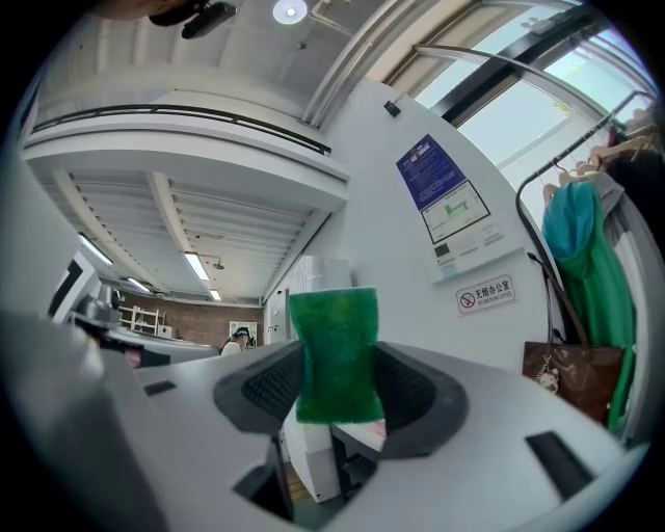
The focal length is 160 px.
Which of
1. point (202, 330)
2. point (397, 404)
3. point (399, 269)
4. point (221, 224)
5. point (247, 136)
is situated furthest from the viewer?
point (202, 330)

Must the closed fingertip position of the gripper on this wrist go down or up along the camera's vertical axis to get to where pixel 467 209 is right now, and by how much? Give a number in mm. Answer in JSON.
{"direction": "up", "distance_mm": 305}

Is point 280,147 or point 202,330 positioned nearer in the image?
point 280,147

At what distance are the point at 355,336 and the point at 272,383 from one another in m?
0.058

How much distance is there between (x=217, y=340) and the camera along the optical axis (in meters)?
4.667

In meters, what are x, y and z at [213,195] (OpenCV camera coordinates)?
(-1.477, -0.831, 1.507)

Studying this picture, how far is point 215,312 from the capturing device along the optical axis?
500.7 centimetres

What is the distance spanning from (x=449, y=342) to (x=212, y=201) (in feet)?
8.381

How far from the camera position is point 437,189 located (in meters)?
0.701

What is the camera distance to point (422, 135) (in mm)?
786

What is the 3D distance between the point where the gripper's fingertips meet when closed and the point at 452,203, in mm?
849

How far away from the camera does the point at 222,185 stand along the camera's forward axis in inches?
44.72

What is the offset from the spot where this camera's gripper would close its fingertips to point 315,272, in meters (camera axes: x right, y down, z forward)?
(-0.137, -0.001, 0.941)

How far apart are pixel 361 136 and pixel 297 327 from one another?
208.1 cm

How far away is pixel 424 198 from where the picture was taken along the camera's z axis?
773 mm

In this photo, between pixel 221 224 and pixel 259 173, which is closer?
pixel 259 173

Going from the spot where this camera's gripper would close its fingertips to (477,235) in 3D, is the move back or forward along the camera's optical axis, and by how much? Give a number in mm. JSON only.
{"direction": "forward", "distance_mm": 417}

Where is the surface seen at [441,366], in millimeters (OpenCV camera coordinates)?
(51, 50, 61)

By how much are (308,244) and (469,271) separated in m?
2.156

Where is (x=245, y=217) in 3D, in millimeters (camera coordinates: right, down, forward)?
(-1272, -664, 1965)

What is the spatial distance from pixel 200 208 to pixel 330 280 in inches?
79.63

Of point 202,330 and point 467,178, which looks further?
point 202,330

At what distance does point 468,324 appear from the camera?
0.540m

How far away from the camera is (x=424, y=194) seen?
774mm

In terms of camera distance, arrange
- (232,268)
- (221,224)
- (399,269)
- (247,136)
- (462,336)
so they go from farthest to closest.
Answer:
(232,268) → (221,224) → (247,136) → (399,269) → (462,336)

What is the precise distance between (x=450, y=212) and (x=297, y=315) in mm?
834

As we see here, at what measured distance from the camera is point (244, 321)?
5.468 m
